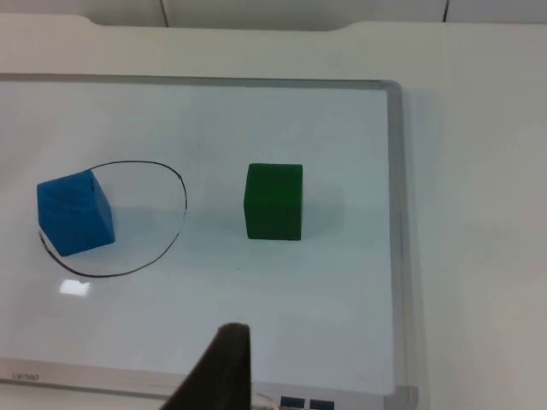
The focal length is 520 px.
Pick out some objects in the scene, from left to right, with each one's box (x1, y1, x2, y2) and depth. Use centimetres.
whiteboard: [0, 79, 395, 395]; 42.2 cm
blue cube: [37, 170, 115, 256]; 43.8 cm
green cube: [244, 163, 303, 240]; 42.9 cm

